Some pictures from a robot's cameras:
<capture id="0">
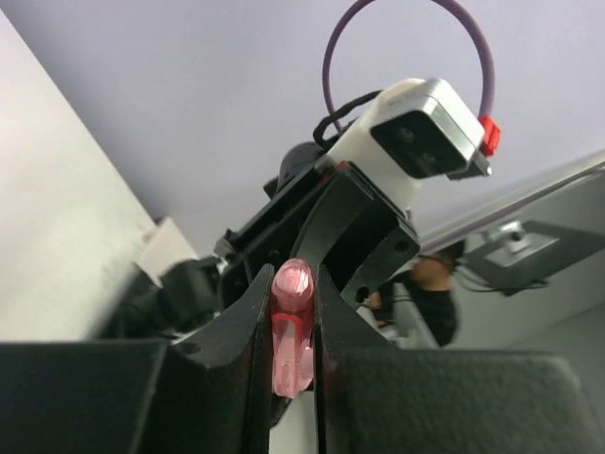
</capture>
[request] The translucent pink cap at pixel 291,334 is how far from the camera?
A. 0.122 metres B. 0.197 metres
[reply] A
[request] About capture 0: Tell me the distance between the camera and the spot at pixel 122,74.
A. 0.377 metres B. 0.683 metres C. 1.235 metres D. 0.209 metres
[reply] B
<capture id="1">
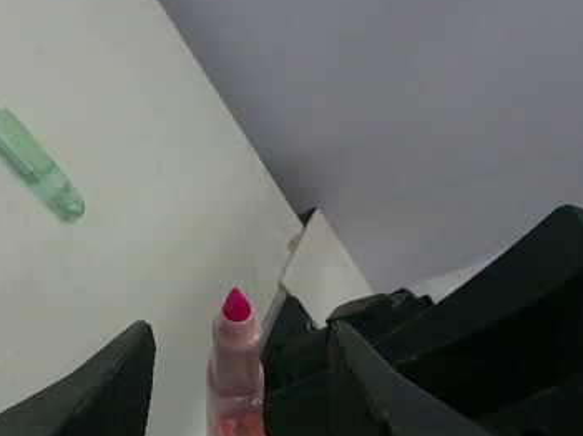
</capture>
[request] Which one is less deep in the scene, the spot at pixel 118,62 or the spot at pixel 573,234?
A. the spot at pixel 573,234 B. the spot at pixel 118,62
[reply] A
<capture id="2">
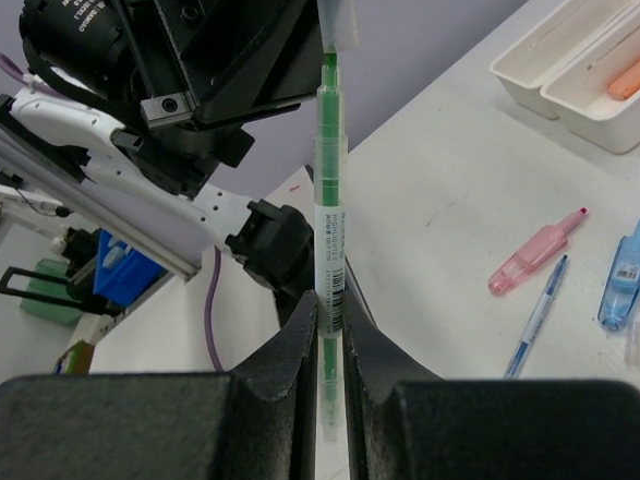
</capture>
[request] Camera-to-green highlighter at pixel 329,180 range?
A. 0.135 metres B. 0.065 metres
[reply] A
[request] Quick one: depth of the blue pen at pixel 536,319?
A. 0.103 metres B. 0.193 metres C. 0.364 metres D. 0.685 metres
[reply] C
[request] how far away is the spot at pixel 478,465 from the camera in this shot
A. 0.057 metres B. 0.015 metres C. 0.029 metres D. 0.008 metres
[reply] C
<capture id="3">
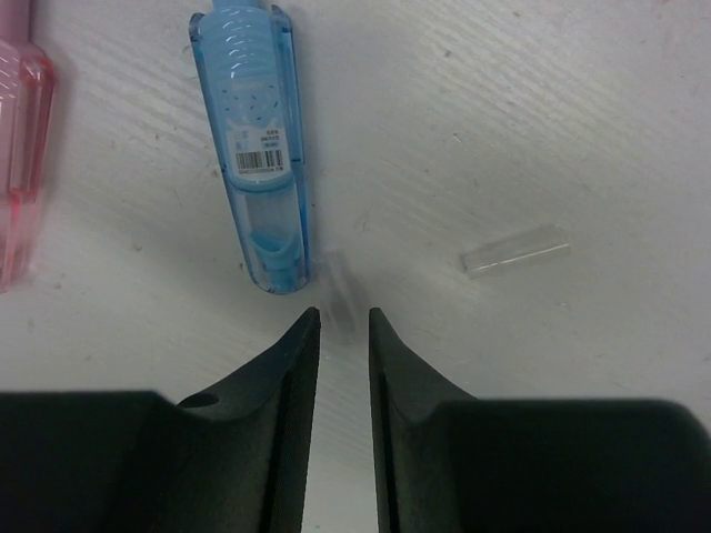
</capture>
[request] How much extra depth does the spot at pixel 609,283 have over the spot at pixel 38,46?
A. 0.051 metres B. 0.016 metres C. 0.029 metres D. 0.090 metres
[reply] C
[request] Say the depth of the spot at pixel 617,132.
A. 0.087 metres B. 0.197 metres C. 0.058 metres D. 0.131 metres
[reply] D
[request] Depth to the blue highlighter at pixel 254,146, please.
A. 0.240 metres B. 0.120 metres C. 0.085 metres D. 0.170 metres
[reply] B
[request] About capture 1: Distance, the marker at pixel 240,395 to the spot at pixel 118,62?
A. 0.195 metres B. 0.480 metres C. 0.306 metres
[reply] B
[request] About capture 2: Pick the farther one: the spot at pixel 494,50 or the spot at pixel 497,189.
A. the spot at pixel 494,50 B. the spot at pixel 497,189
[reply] A
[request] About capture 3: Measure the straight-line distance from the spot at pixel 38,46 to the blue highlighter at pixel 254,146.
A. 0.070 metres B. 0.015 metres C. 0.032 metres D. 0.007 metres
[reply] A
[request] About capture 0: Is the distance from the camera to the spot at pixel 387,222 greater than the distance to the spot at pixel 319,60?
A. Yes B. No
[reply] B
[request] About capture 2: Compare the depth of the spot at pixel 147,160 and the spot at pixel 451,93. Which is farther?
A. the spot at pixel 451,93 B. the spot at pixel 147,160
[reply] A
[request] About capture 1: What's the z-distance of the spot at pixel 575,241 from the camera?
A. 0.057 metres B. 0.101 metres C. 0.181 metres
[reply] C
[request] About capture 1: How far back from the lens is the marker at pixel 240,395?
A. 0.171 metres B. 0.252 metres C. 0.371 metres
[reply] A
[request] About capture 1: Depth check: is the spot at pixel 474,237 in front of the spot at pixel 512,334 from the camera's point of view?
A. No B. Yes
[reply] A
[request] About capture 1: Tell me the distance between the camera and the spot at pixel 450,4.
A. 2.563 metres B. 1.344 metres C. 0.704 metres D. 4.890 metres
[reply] C
